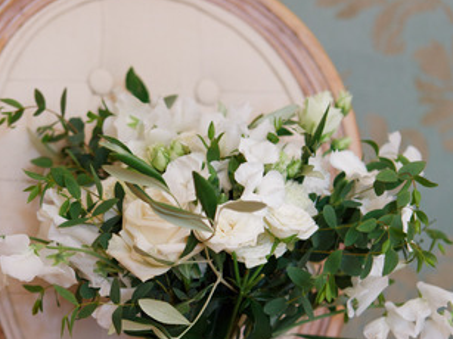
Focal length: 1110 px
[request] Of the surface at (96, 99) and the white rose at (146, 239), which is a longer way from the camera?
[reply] The surface at (96, 99).
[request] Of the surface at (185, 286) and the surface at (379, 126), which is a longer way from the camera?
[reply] The surface at (379, 126).
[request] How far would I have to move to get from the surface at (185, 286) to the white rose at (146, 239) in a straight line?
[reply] 77 millimeters.
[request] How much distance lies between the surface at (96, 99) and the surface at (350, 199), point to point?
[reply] 327 millimeters.
